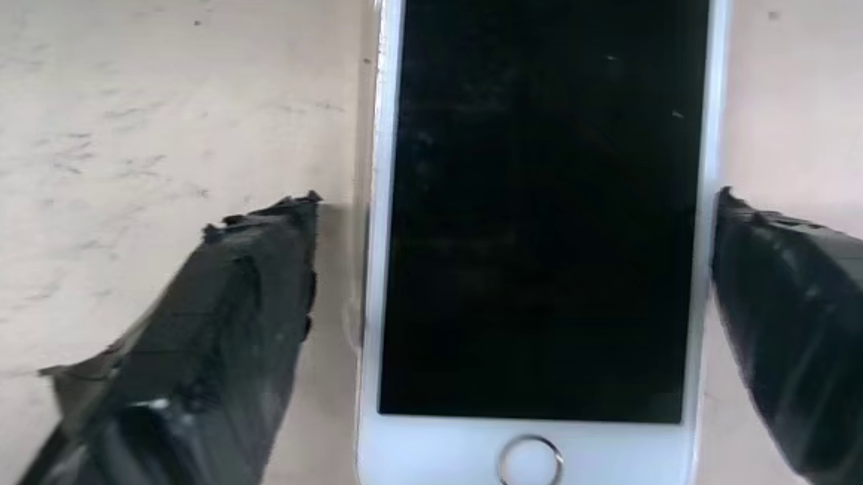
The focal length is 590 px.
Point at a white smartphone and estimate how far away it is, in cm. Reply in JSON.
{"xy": [555, 3], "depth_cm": 9.2}
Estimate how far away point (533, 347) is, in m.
0.095
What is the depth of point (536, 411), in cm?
9.4
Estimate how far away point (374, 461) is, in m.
0.092
